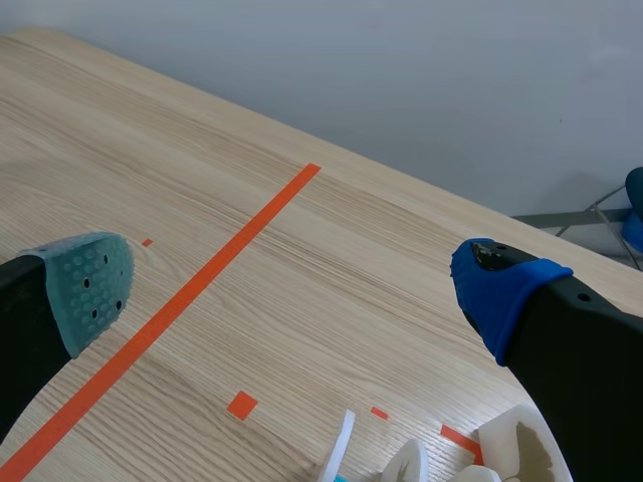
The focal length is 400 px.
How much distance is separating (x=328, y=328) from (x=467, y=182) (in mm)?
1143

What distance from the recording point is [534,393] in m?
0.085

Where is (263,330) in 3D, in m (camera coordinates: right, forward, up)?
(-0.064, 0.392, -0.091)

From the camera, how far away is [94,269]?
9.6cm

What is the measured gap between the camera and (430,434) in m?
0.346

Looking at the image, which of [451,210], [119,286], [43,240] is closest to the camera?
[119,286]

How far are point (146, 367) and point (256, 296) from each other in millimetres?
122

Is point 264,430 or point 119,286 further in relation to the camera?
point 264,430

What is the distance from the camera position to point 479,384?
382 mm

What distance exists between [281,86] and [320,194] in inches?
21.94

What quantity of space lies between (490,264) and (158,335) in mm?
354

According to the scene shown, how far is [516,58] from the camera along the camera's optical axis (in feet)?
3.378

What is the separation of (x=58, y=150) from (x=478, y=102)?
103.3 centimetres

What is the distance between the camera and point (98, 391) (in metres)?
0.335

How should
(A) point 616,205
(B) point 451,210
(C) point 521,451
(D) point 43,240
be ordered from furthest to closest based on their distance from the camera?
1. (A) point 616,205
2. (B) point 451,210
3. (D) point 43,240
4. (C) point 521,451

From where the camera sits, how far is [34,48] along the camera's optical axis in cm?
69.8

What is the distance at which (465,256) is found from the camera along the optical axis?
10.6cm

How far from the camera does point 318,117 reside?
1068mm

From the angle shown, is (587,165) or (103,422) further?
(587,165)

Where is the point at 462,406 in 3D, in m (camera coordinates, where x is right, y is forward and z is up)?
(0.126, 0.366, -0.157)

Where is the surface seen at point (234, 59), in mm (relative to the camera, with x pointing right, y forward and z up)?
(-214, 898, 413)

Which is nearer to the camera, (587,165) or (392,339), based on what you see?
(392,339)

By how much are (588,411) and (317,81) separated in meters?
1.012
